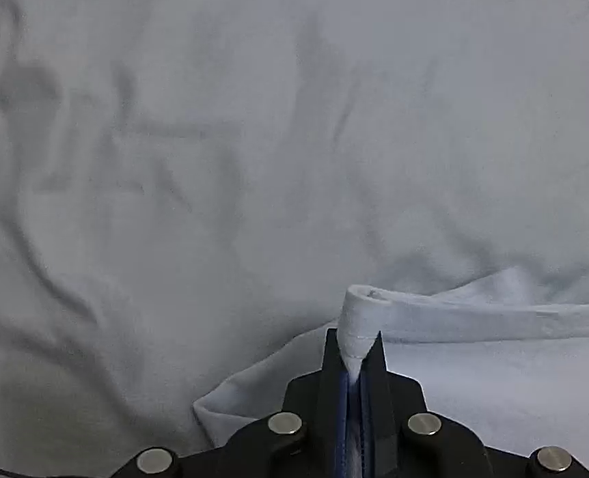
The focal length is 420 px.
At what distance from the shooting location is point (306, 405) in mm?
90

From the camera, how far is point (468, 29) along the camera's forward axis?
197 mm

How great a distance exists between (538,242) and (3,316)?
24.2 cm

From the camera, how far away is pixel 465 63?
0.191 meters

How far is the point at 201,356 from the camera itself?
14.5 centimetres

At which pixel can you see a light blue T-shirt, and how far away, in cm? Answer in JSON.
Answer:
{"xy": [544, 377], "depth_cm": 15.4}

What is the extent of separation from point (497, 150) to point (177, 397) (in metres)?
0.181

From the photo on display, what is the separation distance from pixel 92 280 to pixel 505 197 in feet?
0.606

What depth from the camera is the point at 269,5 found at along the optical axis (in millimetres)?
170

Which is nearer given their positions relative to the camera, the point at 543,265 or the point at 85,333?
the point at 85,333

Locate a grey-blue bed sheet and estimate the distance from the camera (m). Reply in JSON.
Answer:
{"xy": [238, 90], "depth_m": 0.162}

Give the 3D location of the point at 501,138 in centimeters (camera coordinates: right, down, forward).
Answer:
(10.4, -5.1, 18.8)

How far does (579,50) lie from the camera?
0.745ft

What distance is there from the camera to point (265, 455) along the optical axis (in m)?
0.069

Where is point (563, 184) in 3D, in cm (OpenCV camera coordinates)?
(14.7, -2.9, 19.4)

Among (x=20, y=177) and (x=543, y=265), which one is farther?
(x=543, y=265)

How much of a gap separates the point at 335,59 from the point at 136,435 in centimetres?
17.5

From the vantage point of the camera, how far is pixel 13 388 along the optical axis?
0.129 metres

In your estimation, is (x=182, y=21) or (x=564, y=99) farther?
(x=564, y=99)
